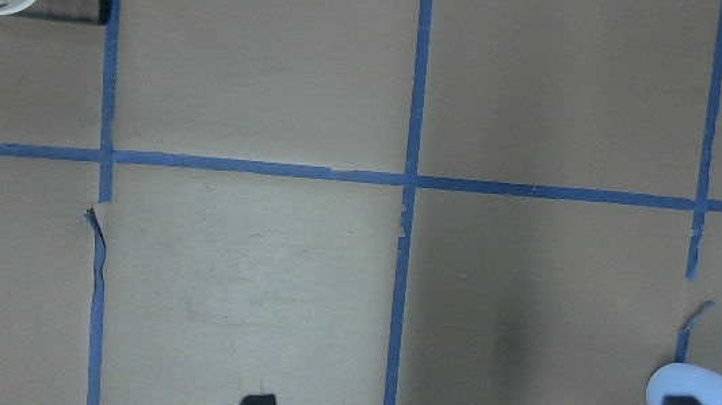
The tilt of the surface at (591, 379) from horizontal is 0°.
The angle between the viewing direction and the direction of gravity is 7°.
